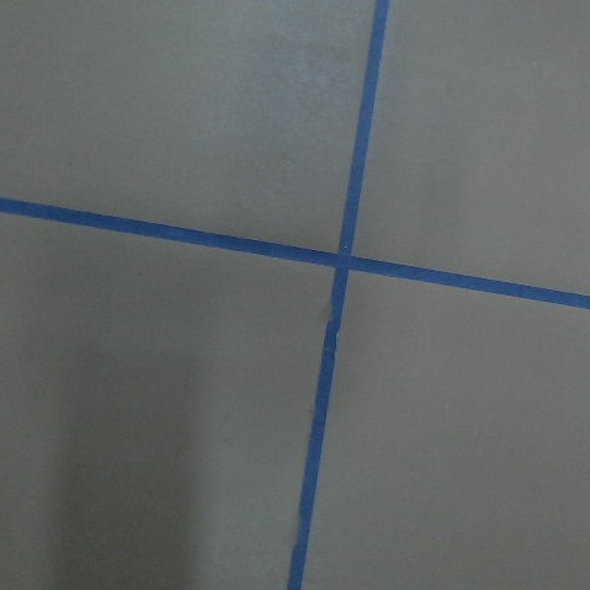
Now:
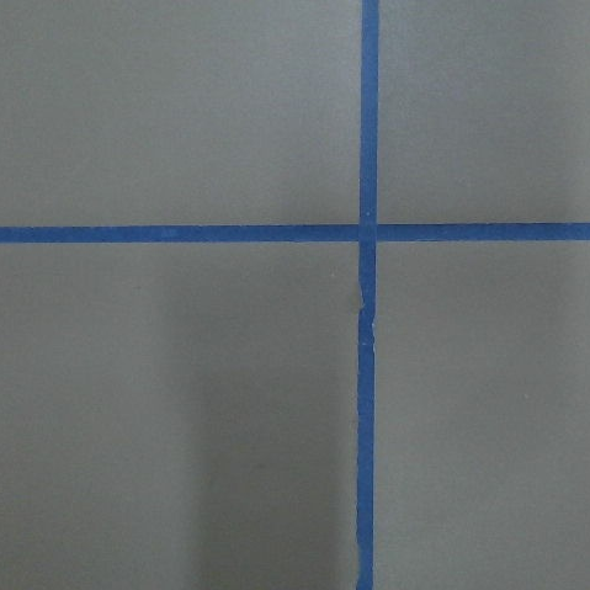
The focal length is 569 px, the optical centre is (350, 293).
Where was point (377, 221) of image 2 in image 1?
[352, 253]
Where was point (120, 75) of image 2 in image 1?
[155, 97]
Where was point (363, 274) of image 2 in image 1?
[335, 293]
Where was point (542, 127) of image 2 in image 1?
[482, 206]
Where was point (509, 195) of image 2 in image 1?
[452, 251]
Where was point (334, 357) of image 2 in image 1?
[301, 357]
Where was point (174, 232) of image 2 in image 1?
[181, 234]
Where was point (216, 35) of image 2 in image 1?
[244, 83]
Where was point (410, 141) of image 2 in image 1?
[385, 197]
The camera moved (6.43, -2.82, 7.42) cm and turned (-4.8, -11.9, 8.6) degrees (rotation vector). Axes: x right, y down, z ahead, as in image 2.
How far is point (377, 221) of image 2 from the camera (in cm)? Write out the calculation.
In image 1: (352, 253)
Lens distortion: small
Corrected for the turn = (352, 253) rotated by (4.8, 11.9, -8.6) degrees = (462, 194)
Shift in x = 462 − 377 = 85 px
Pixels from centre = 462 − 350 = 112 px
Depth = (focal length × move right − pixels from centre × move ahead) / shift = (569 × 6.43 − 112 × 7.42) / 85 = (3658.67 − 831.04) / 85 = 2827.63 / 85 = 33.3 cm
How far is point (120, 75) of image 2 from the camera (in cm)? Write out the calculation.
In image 1: (155, 97)
Lens distortion: small
Corrected for the turn = (155, 97) rotated by (4.8, 11.9, -8.6) degrees = (246, 76)
Shift in x = 246 − 120 = 126 px
Pixels from centre = 246 − 350 = -104 px
Depth = (focal length × move right − pixels from centre × move ahead) / shift = (569 × 6.43 − (-104) × 7.42) / 126 = (3658.67 − (-771.68)) / 126 = 4430.35 / 126 = 35.2 cm
